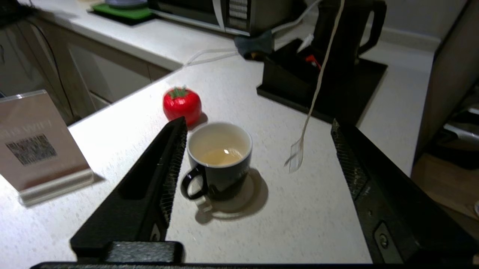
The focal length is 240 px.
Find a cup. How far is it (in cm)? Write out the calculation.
Location: (220, 142)
Edge pixels: (211, 199), (223, 122)
Size in the image = √((223 - 211)² + (199 - 122)²) = 78 px
Real size ≈ 12.0 cm
Depth = focal length × real size / size in the image = 240 × 12.0 / 78 = 36.9 cm
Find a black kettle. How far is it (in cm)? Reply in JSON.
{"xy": [346, 49], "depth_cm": 61.9}
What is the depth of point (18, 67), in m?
1.196
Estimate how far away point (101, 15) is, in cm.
100.1
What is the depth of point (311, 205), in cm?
38.2
